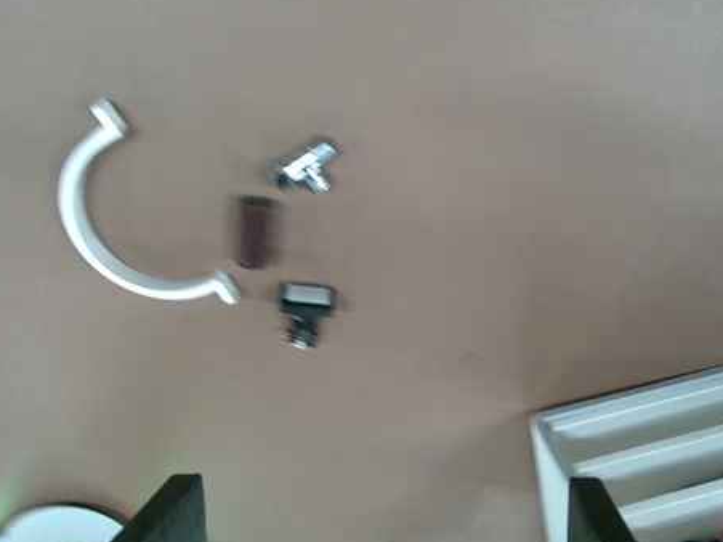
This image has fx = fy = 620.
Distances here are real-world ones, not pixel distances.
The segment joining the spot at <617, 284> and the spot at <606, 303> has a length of 2.4 cm.
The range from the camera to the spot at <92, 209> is 57.3 cm.
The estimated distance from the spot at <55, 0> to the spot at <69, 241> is 20.0 cm.
